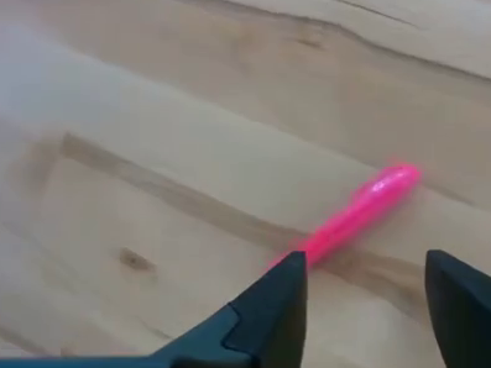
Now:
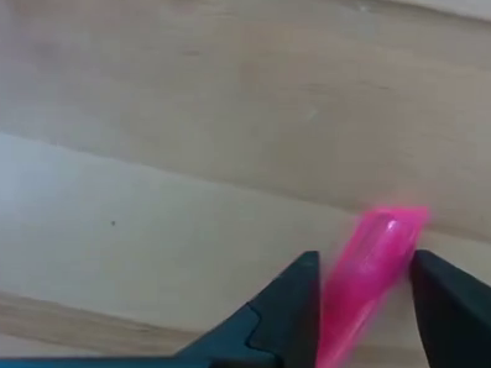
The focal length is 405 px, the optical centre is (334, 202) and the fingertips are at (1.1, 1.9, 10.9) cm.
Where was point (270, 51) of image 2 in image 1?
[357, 80]
